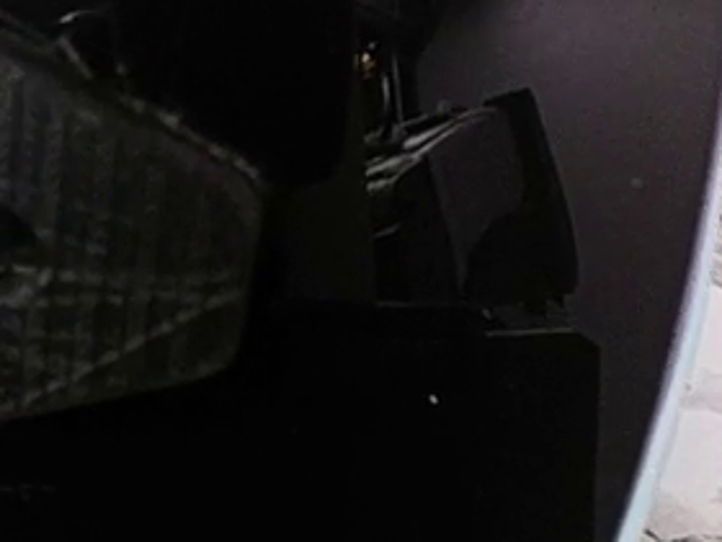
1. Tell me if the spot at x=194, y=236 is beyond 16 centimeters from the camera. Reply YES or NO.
NO
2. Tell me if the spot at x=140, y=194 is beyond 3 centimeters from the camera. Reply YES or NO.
YES
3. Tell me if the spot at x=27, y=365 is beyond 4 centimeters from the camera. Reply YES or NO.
YES
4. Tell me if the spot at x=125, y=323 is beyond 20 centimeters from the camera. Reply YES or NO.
NO
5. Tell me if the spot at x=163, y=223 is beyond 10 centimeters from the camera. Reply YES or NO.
NO
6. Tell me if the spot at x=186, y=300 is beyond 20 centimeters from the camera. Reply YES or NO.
NO
